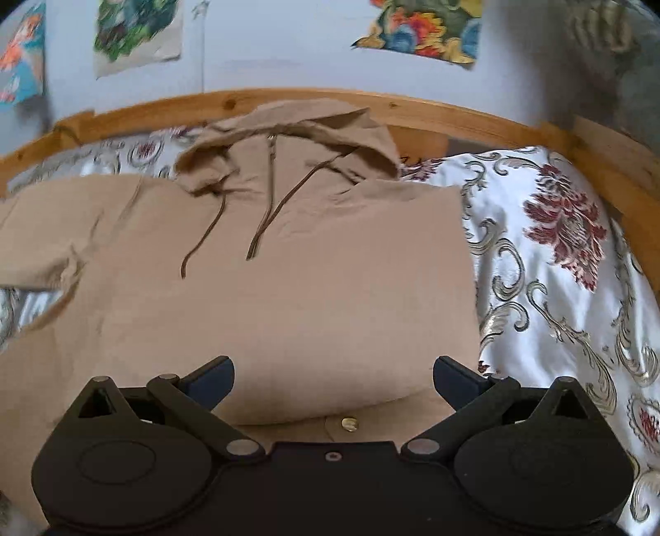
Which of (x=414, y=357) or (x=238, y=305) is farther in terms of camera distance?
(x=238, y=305)

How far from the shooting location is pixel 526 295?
11.33 inches

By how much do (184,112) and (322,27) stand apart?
0.303 metres

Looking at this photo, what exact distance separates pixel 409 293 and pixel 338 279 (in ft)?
0.258

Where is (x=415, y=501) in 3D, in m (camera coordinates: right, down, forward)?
(0.013, 0.037, 0.040)

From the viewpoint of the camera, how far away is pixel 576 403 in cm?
6.2

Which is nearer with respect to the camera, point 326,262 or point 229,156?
point 326,262

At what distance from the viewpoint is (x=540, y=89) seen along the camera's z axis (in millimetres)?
427

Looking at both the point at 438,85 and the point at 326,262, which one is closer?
the point at 326,262

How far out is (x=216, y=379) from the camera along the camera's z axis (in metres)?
0.108

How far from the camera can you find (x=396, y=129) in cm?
47.5

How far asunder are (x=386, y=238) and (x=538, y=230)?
0.195m

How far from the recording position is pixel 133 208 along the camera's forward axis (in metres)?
0.386

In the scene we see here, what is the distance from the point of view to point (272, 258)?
13.97 inches

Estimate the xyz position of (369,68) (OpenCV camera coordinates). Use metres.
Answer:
(0.063, -0.394, 0.463)

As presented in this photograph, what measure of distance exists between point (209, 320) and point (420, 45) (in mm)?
569

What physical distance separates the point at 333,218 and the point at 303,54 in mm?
351

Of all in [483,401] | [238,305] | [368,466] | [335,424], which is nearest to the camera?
[368,466]

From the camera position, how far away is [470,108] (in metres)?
0.486

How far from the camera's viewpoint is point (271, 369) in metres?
0.270

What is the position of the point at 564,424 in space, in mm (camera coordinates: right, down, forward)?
(54, 34, 52)

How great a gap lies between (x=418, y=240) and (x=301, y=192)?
176mm

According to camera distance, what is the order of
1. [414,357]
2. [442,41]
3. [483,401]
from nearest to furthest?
[483,401] → [414,357] → [442,41]
